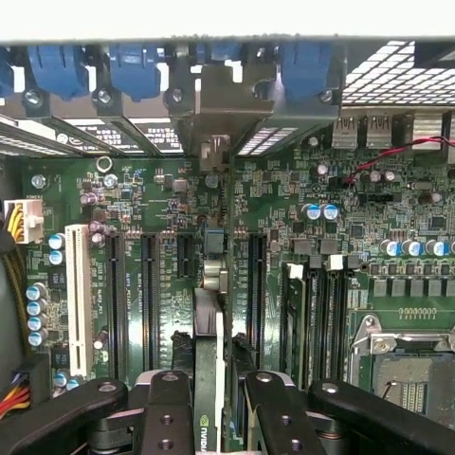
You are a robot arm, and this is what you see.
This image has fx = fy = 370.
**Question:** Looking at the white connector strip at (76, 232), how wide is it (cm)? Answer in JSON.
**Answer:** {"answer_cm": 1.3}

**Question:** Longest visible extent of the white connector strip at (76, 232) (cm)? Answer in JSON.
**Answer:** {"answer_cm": 8.6}

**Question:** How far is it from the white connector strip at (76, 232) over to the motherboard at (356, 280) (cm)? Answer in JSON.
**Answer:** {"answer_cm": 16.2}

